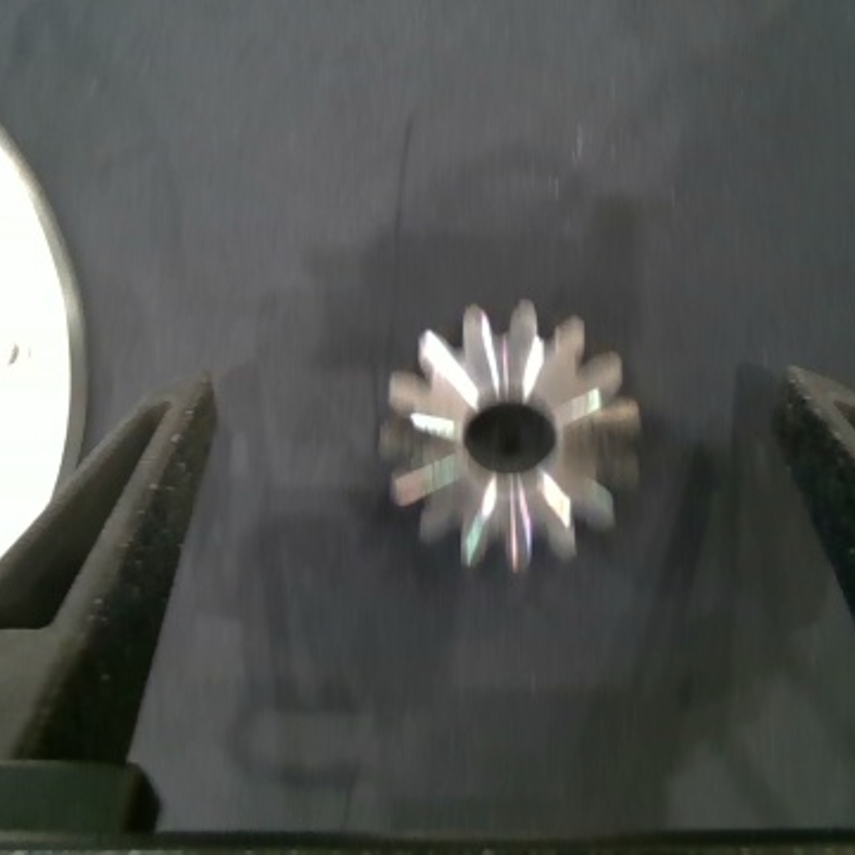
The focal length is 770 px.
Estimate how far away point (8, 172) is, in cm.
14.2
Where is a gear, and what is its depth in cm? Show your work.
Position in the image: (559, 428)
Edges: (503, 539), (519, 304)
Size in pixels = √((519 − 503)² + (539 − 304)²) = 236 px
Actual size ≈ 4.0 cm
Distance from the camera = focal length × actual size ÷ size in pixels = 770 × 4.0 ÷ 236 = 13.1 cm
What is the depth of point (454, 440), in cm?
12.7
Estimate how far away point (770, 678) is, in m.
0.157
